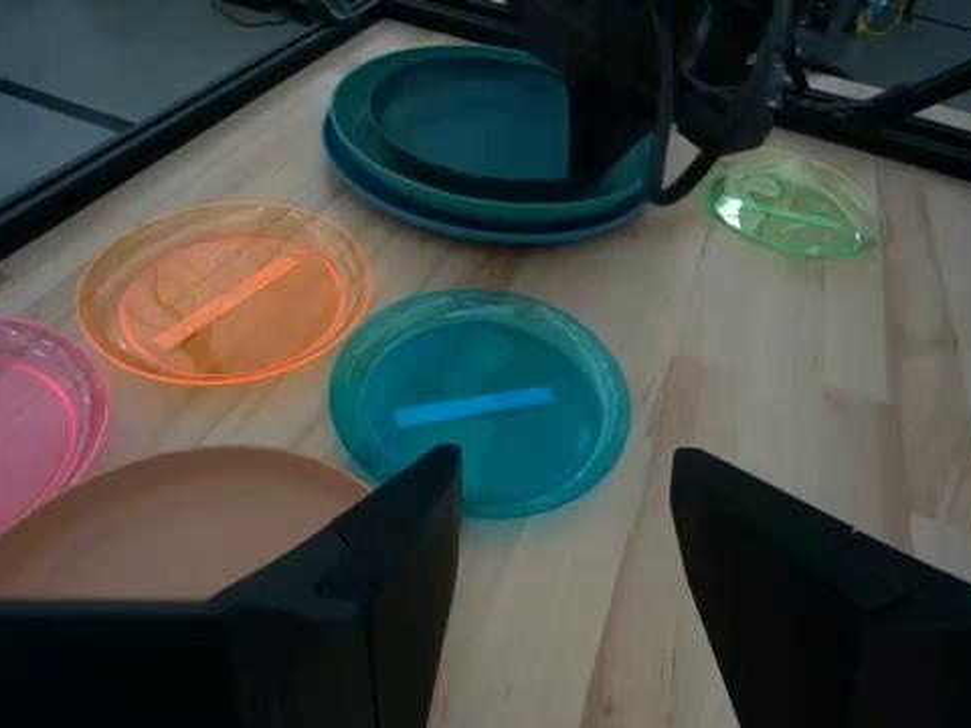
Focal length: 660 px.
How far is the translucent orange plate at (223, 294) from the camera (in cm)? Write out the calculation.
Real size ≈ 16.2 cm
Edges: (79, 293), (369, 293)
Size in the image = 369 - 79 = 290 px
Depth = focal length * real size / size in the image = 660 * 16.2 / 290 = 36.9 cm
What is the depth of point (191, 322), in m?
0.37
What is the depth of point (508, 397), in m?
0.36
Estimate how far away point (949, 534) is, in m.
0.34
